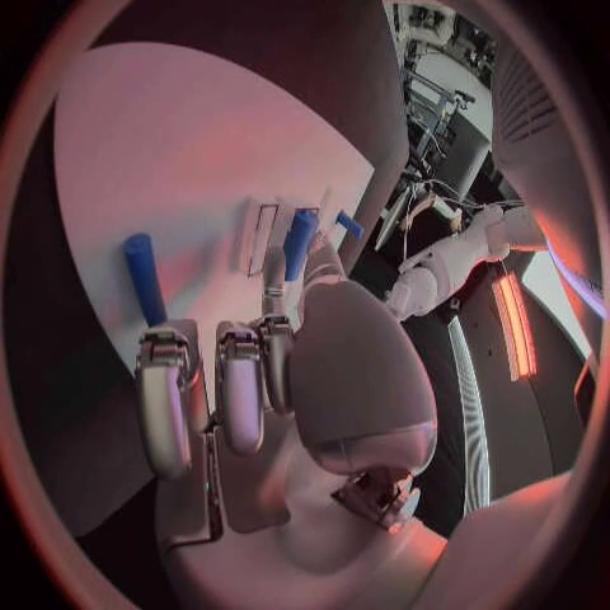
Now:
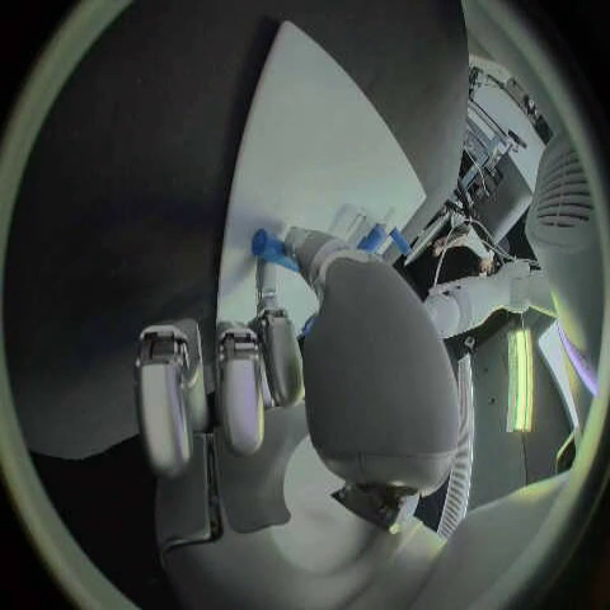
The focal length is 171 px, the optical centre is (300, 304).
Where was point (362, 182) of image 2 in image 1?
[261, 163]
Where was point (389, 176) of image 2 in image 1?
[305, 146]
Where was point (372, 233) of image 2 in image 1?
[296, 221]
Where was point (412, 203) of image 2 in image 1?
[356, 179]
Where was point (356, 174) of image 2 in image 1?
[244, 155]
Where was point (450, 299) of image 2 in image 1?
[423, 270]
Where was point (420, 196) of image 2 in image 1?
[364, 168]
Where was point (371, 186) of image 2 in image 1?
[280, 165]
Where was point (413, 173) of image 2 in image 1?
[344, 139]
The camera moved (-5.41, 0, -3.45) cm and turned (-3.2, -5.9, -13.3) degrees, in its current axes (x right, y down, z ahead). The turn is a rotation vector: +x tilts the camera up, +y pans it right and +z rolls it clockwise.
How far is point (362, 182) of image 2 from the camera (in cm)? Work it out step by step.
In image 1: (261, 163)
Lens distortion: too large to triangulate
Estimated depth ≈ 13.5 cm
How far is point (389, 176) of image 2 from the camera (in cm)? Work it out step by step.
In image 1: (305, 146)
Lens distortion: too large to triangulate
Estimated depth ≈ 15.2 cm
